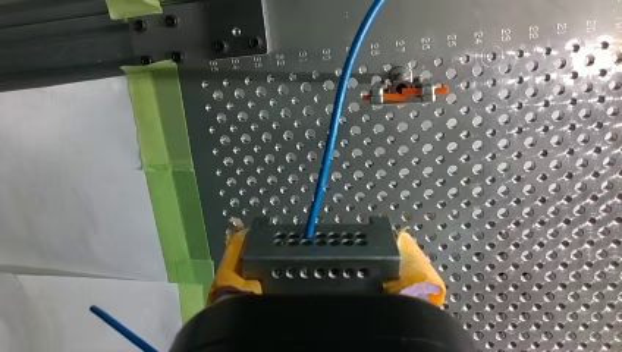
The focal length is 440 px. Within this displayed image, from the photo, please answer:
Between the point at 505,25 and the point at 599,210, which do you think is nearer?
the point at 505,25

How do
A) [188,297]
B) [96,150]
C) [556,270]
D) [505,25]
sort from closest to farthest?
1. [505,25]
2. [556,270]
3. [96,150]
4. [188,297]

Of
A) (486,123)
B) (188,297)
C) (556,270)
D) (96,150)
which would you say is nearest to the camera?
(486,123)

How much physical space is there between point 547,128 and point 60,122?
438mm

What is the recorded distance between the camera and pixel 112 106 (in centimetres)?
41.4

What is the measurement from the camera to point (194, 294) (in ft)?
1.495

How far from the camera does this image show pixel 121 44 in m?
0.400

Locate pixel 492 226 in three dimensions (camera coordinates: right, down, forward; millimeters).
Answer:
(157, 33, 387)

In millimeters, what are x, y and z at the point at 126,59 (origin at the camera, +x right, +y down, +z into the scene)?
(-169, -117, 403)

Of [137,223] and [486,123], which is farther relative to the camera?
[137,223]

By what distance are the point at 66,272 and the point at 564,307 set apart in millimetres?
500

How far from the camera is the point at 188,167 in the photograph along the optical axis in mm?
417

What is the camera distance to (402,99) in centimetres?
21.5

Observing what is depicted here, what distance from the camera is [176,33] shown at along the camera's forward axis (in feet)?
1.258

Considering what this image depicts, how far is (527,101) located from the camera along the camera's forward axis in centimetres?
35.3

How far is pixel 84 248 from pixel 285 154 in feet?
0.801

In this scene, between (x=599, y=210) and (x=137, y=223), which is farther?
(x=137, y=223)

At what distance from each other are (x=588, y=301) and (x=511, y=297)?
65 millimetres

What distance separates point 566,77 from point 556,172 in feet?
0.249

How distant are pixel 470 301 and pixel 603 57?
22.9 cm

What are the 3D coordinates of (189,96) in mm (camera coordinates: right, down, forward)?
(-111, -83, 398)

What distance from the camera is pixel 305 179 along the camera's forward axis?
0.402 m

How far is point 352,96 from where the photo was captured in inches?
14.70
